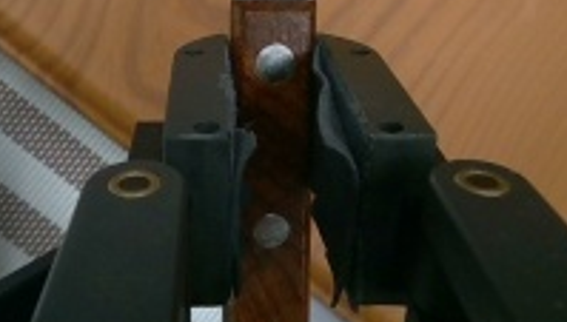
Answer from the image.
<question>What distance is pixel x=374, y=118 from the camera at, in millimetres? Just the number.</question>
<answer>83</answer>
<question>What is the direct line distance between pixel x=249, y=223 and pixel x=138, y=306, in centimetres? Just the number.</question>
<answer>4.4</answer>
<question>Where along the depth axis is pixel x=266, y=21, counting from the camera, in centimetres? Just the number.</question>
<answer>9.4</answer>
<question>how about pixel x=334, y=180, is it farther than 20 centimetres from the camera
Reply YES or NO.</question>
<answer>NO.</answer>
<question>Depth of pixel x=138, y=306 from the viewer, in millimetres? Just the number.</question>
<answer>56</answer>
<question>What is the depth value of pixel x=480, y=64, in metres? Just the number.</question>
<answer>0.201</answer>
